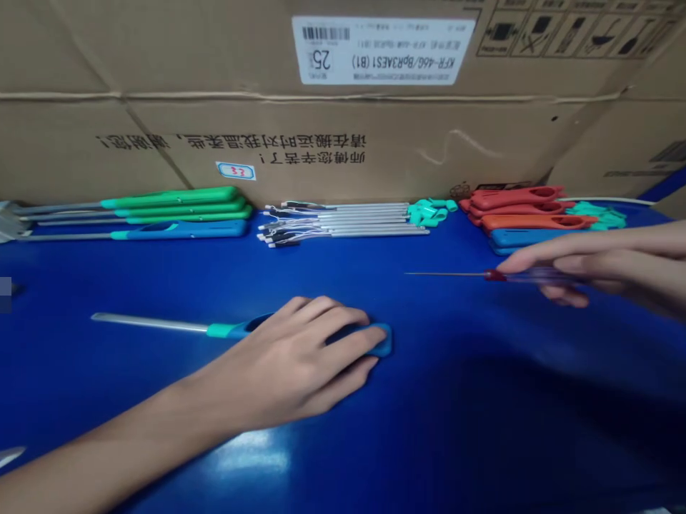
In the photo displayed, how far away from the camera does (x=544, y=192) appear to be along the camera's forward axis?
320 mm

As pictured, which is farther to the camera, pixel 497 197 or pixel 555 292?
pixel 497 197

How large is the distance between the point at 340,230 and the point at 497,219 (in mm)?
204

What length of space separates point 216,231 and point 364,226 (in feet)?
0.636

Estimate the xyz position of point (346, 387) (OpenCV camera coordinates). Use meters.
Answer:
(0.003, 0.122, 0.162)

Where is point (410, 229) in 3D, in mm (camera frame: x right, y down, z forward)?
(94, -50, 312)

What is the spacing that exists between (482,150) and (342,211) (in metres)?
0.208

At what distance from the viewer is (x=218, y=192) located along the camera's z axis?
30.0 cm

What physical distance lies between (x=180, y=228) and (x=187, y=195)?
0.057m

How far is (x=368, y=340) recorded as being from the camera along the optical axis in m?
0.156

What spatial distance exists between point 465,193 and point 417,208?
8.6cm

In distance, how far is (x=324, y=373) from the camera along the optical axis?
133 mm

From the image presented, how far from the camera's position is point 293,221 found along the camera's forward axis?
0.326 meters

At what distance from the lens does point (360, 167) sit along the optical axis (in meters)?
0.302

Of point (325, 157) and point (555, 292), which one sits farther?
point (325, 157)

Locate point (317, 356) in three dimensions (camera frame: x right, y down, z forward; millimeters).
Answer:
(-15, 78, 137)

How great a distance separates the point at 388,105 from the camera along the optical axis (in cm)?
23.0

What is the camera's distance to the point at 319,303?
178mm

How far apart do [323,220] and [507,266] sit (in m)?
0.240

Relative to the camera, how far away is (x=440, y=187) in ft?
1.127
